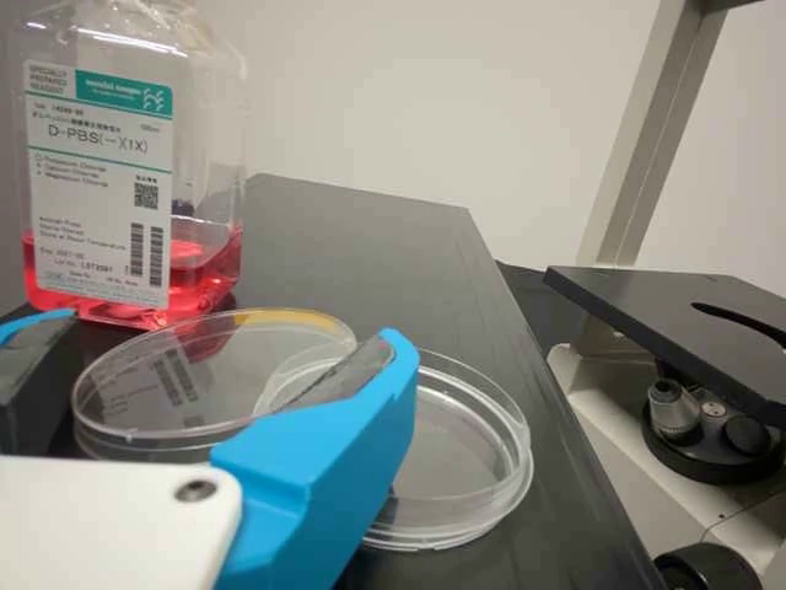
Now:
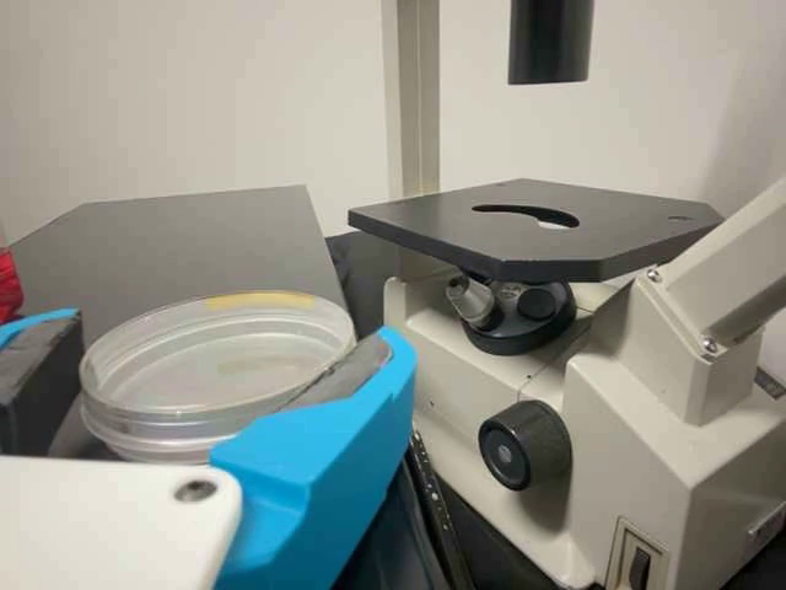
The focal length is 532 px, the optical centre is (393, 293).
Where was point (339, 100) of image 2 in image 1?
[507, 124]
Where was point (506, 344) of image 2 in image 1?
[698, 468]
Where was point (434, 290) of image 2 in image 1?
[606, 371]
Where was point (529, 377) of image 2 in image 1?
[722, 517]
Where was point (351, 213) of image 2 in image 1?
[550, 270]
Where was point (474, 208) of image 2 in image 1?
[694, 305]
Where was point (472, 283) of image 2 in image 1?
[683, 392]
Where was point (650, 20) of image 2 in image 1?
out of view
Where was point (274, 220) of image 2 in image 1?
[449, 245]
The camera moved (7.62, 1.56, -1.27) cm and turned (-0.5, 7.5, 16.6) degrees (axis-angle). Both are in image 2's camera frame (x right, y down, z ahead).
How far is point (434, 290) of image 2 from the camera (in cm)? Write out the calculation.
In image 1: (606, 371)
Lens distortion: small
Corrected for the turn = (606, 371) rotated by (0.5, -7.5, -16.6) degrees = (541, 312)
Parallax in x = 541 - 434 = 107 px
Pixels from centre = 541 - 393 = 148 px
Depth = (focal length · move right - pixels from centre · move ahead) / parallax = (532 · 7.62 - 148 · (-1.27)) / 107 = (4053.84 - (-187.96)) / 107 = 4241.8 / 107 = 39.6 cm
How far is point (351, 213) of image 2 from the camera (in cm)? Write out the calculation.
In image 1: (550, 270)
Lens distortion: small
Corrected for the turn = (550, 270) rotated by (0.5, -7.5, -16.6) degrees = (464, 233)
Parallax in x = 464 - 351 = 113 px
Pixels from centre = 464 - 393 = 71 px
Depth = (focal length · move right - pixels from centre · move ahead) / parallax = (532 · 7.62 - 71 · (-1.27)) / 113 = (4053.84 - (-90.17)) / 113 = 4144.01 / 113 = 36.7 cm
